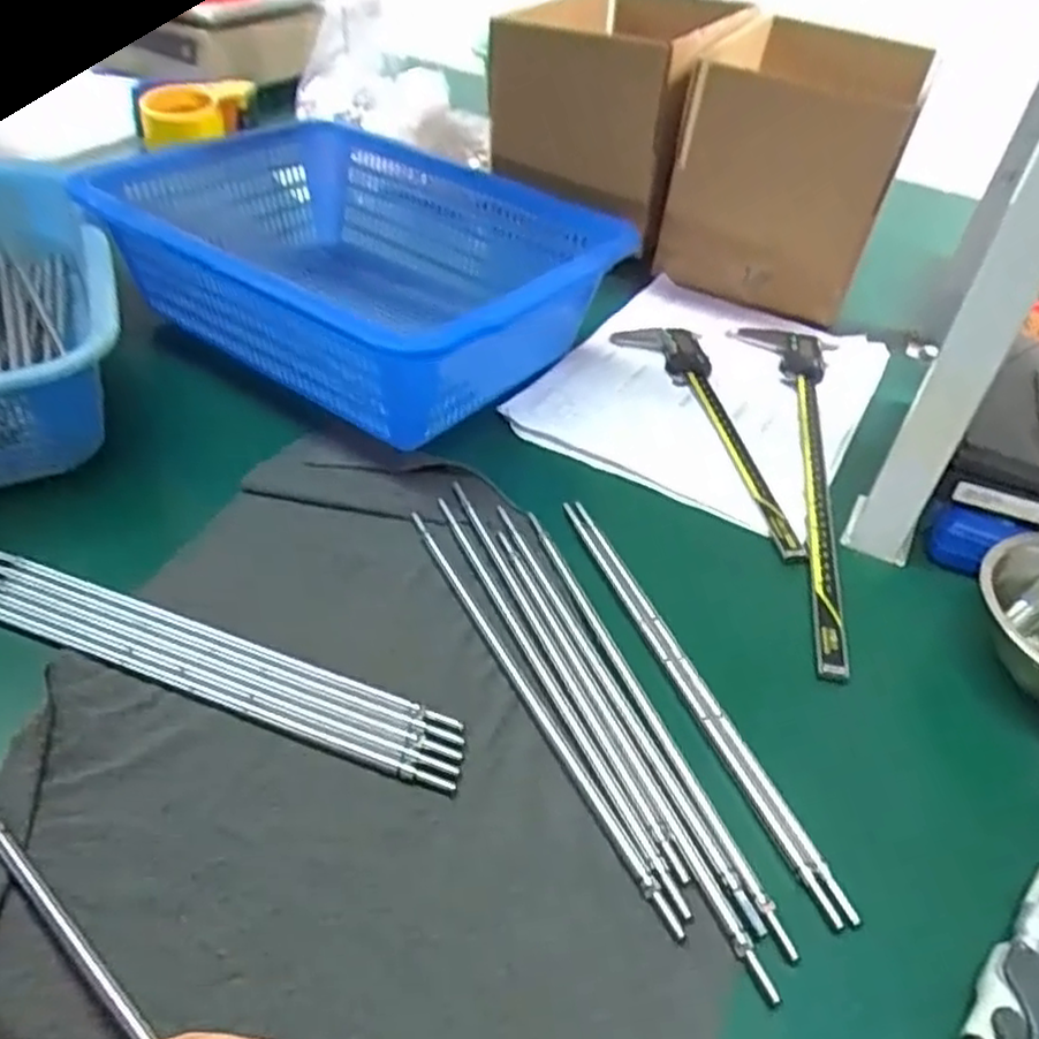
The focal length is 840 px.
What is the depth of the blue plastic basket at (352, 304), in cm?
61.6
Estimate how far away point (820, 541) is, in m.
0.58
